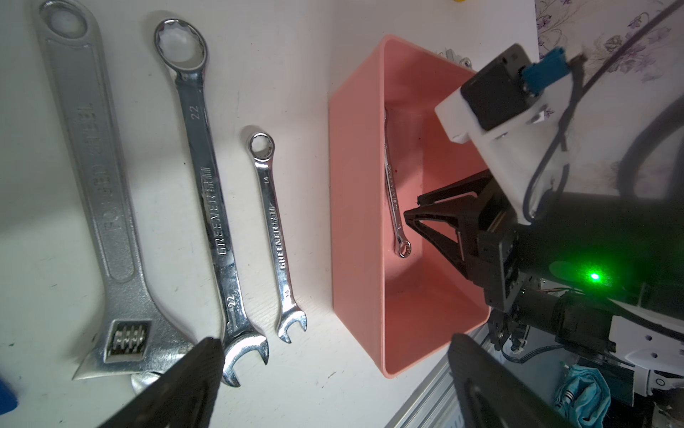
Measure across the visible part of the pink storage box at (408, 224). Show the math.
Actual size ≈ 22.9 cm
Endpoints: (405, 41), (411, 365)
Size in the image = √((411 - 405)² + (365 - 41)²) = 324 px
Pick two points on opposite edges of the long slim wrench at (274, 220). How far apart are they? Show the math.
Actual size ≈ 16.1 cm
Endpoints: (261, 132), (291, 324)
Size in the image = √((291 - 261)² + (324 - 132)²) = 194 px
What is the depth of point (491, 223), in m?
0.173
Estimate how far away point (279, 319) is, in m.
0.218
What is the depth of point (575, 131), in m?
0.563
